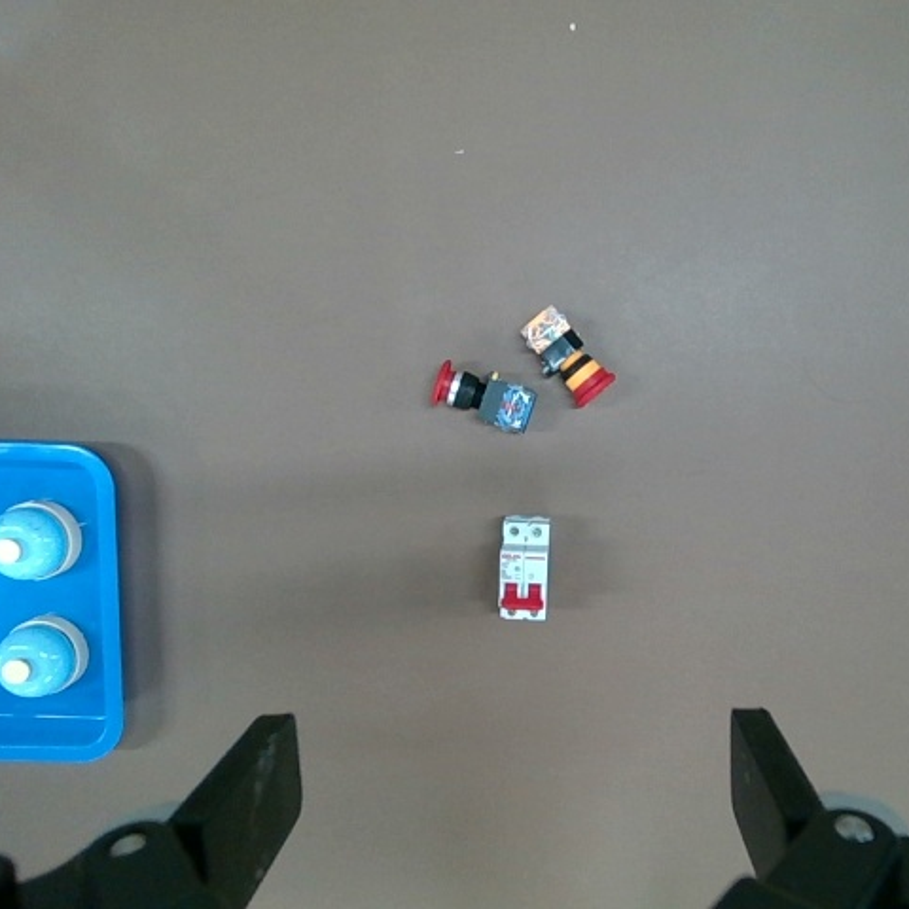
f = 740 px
Question: Is the fingertip distance to the white circuit breaker shorter than 500 mm? Write 1 for yes and 0 for no.
Answer: 1

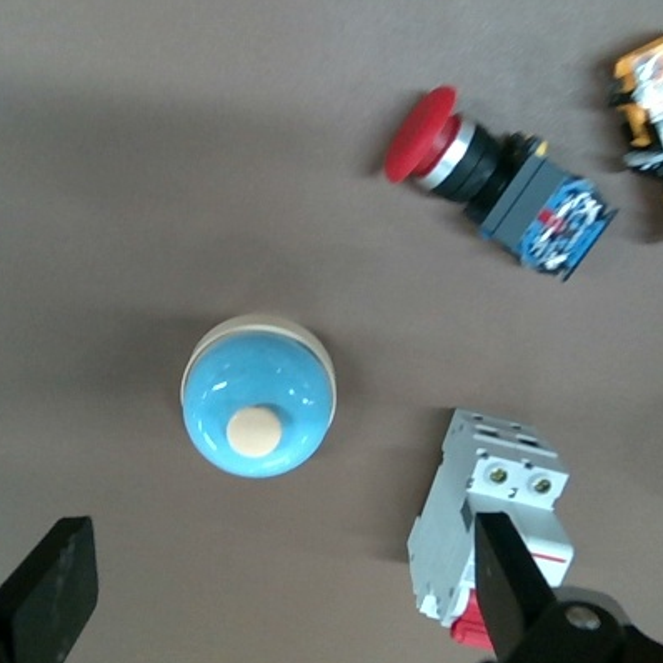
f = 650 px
Question: Is the fingertip distance to the white circuit breaker at 453,500 shorter than 200 mm? Write 1 for yes and 0 for no.
Answer: 1

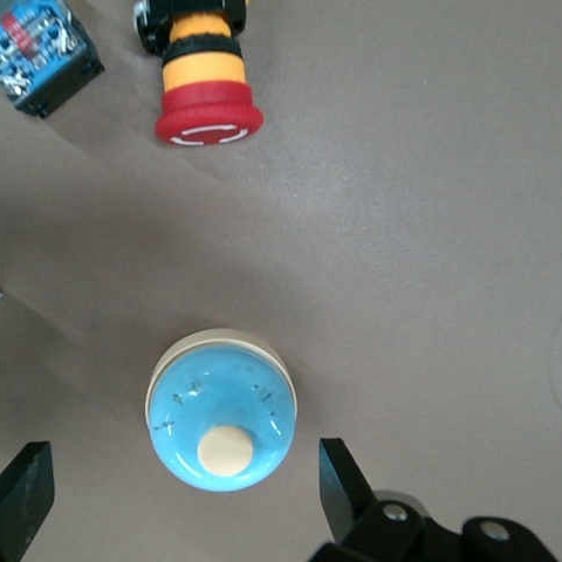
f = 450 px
Question: Is the fingertip distance to the push-button switch at 25,54 shorter than 290 mm? Write 1 for yes and 0 for no.
Answer: 1

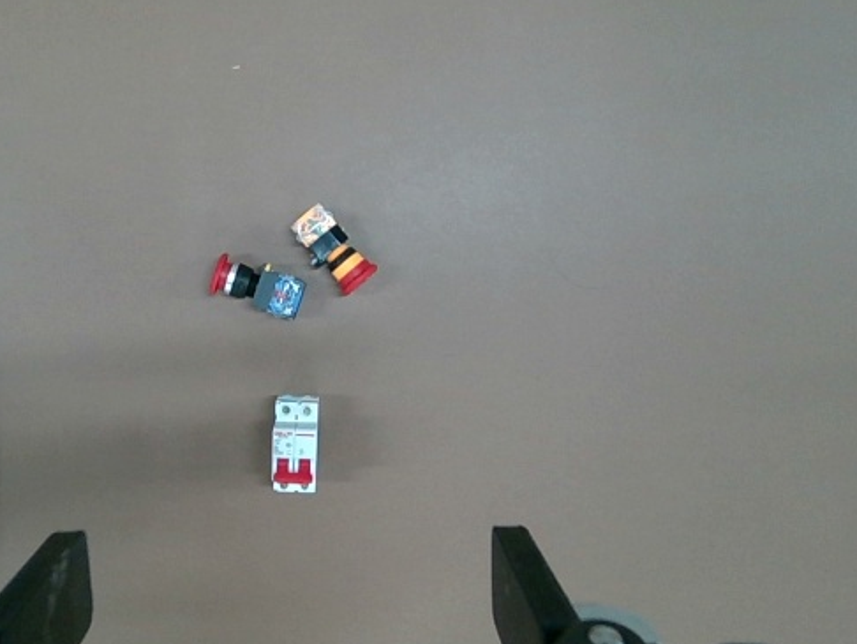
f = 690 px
Question: Is the fingertip distance to the white breaker shorter than 680 mm? Write 1 for yes and 0 for no.
Answer: 1

